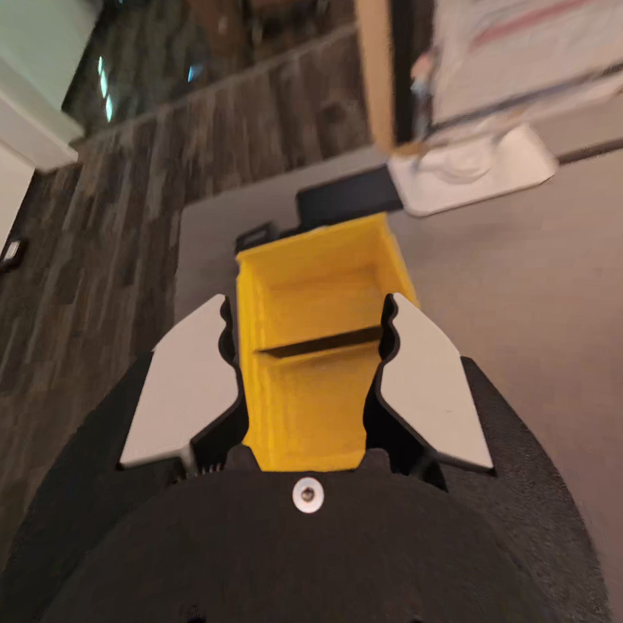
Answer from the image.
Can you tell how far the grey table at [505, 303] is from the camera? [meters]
about 0.363 m
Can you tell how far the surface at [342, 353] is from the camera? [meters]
about 0.390 m
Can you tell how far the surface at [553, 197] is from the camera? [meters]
about 0.401 m
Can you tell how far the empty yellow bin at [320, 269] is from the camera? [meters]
about 0.421 m
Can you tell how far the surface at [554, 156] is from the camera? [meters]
about 0.425 m
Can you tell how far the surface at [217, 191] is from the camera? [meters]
about 1.719 m
